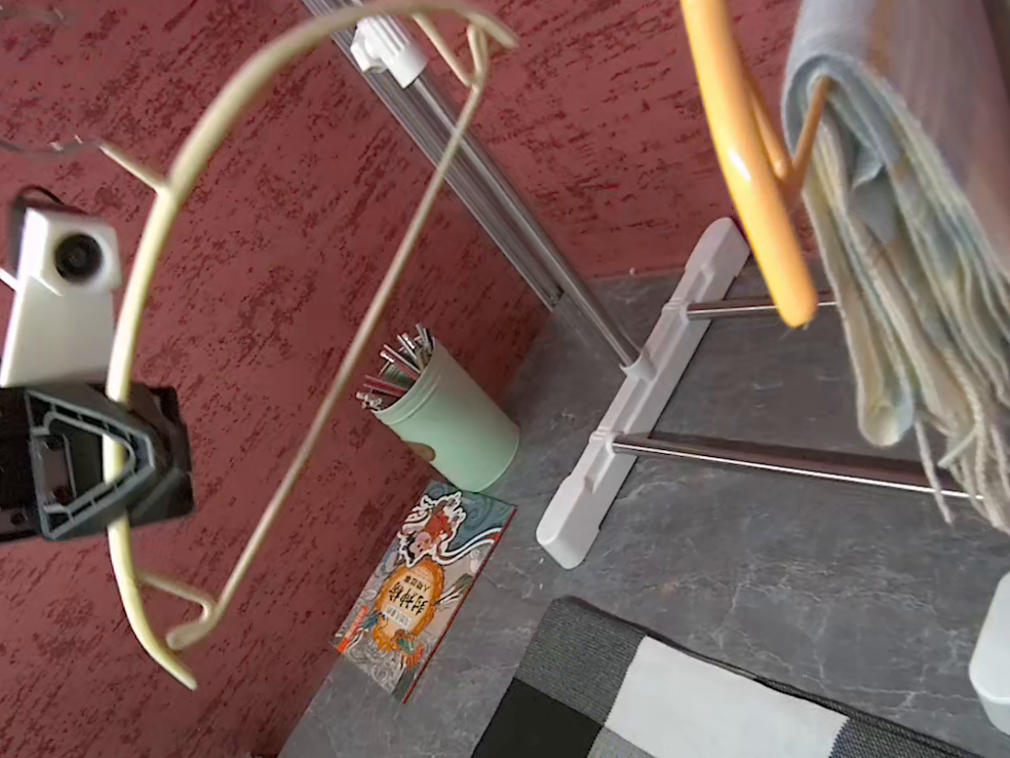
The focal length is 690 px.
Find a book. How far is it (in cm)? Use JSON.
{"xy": [411, 601], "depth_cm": 80.6}
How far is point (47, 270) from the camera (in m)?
0.312
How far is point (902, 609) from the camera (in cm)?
44.9
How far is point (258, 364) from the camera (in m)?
0.811
